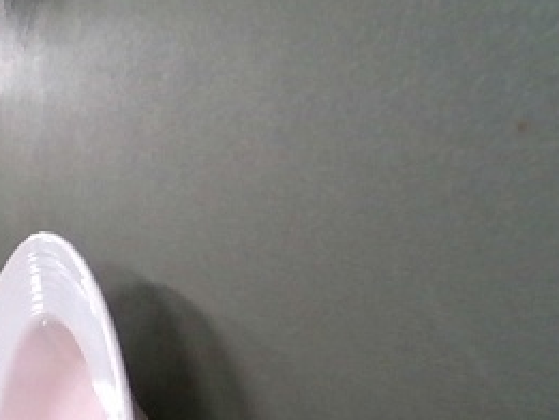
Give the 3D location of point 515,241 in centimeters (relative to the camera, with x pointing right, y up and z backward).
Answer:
(4.1, -0.6, -15.6)

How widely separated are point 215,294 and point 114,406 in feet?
0.171

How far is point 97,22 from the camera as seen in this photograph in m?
0.368

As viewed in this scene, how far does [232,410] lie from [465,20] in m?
0.118

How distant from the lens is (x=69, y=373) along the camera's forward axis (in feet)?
0.993

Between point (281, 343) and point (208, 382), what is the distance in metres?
0.040

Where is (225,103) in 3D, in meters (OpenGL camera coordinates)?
(-0.017, 0.032, -0.255)

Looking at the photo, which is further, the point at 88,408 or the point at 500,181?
the point at 88,408

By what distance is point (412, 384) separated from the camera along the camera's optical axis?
0.565 ft

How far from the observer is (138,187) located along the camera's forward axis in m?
0.306

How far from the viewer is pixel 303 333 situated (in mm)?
206

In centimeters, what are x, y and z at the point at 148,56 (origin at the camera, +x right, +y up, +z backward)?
(-4.9, 5.7, -31.2)

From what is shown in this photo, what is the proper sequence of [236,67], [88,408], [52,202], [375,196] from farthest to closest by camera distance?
1. [52,202]
2. [88,408]
3. [236,67]
4. [375,196]

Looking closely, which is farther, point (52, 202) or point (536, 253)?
point (52, 202)

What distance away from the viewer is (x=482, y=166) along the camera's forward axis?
0.541 ft

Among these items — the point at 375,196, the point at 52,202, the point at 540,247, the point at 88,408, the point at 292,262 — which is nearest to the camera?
the point at 540,247

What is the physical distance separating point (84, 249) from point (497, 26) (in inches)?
8.98

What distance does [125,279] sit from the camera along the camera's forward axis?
0.307m

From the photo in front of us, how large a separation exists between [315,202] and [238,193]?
0.039m

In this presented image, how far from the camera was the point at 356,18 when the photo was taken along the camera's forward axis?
0.205 metres

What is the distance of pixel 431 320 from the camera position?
0.170 meters

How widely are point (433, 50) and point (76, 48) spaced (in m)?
0.247

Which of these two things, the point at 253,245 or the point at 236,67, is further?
the point at 236,67
